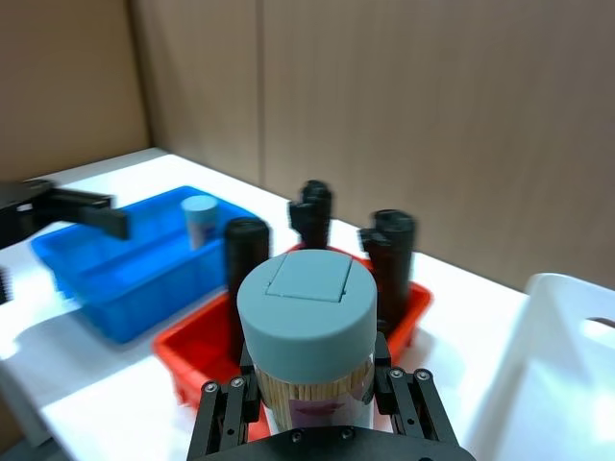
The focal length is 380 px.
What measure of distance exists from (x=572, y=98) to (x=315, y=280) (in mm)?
444

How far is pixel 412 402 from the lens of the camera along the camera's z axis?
12.8 centimetres

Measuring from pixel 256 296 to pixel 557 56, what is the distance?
46.2cm

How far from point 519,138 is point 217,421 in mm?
480

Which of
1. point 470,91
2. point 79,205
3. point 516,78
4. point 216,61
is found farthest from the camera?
point 216,61

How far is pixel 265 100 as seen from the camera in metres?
0.690

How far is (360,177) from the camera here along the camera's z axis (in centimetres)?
62.9

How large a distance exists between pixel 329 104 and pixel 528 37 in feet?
0.941

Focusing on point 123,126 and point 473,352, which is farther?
point 123,126

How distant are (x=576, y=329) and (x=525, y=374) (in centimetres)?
7.2

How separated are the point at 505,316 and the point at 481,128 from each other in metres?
0.247

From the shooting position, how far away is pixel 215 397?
0.134 m

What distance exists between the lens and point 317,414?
121 millimetres

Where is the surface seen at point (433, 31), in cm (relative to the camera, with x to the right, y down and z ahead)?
(16.2, -25.4, 47.6)

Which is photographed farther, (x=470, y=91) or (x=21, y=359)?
(x=470, y=91)

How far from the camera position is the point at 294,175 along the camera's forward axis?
2.364 ft

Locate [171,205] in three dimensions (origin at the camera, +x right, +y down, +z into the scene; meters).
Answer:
(-0.212, -0.041, 0.598)

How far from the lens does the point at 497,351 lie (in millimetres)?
439

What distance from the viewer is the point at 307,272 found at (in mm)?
131

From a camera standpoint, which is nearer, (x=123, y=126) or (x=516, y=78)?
(x=516, y=78)

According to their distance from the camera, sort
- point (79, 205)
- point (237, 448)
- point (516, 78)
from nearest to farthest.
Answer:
point (237, 448) < point (79, 205) < point (516, 78)

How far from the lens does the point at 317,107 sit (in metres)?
0.628

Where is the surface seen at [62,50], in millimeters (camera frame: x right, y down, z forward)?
(-479, -357, 739)
